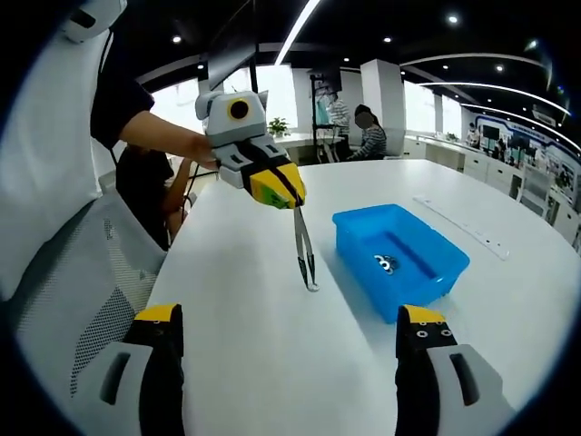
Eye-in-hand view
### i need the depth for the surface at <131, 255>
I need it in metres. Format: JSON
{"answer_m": 0.240}

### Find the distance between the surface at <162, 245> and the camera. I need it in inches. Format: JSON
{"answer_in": 31.2}

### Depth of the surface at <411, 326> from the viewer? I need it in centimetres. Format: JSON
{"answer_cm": 7.3}

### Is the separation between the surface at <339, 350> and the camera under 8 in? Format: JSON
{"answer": true}

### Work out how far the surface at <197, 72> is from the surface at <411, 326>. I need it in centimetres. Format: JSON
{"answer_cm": 503.4}

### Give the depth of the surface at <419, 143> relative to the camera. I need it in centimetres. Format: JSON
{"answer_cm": 237.5}

